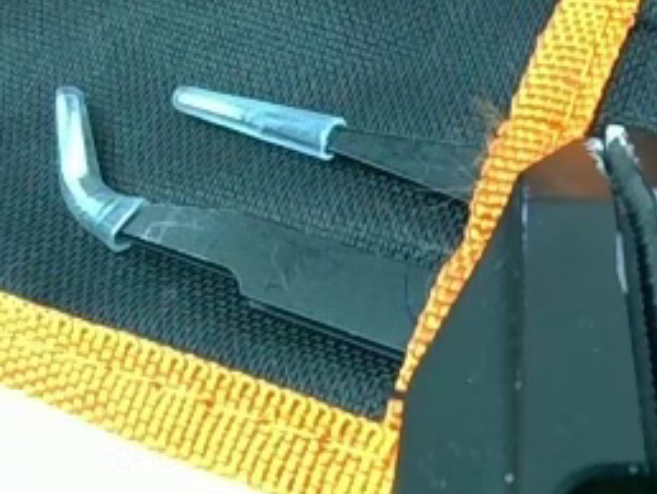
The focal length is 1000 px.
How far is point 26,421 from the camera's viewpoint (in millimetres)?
115

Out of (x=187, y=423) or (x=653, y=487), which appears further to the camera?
(x=187, y=423)

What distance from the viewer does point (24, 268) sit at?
0.118m

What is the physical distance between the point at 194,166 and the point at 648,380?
6.8 centimetres

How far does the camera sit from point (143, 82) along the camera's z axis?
0.125m

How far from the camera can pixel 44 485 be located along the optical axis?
0.362ft

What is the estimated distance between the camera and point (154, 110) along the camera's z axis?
0.123m

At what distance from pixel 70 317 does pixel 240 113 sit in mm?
28

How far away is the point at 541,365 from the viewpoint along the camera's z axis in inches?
2.51

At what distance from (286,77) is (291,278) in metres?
0.027

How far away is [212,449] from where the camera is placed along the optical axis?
4.03 inches

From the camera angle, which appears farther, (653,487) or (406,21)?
(406,21)

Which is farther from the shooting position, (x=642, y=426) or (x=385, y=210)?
(x=385, y=210)

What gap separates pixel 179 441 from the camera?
0.341 ft

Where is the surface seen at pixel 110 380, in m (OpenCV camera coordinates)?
(-0.021, 0.013, 0.108)

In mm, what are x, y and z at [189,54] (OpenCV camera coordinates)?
(-17, -23, 125)

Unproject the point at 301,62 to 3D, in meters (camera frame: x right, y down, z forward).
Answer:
(-0.003, -0.022, 0.120)

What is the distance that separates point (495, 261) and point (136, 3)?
7.2cm

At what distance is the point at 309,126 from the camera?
113 mm

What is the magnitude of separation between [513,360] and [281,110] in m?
0.058
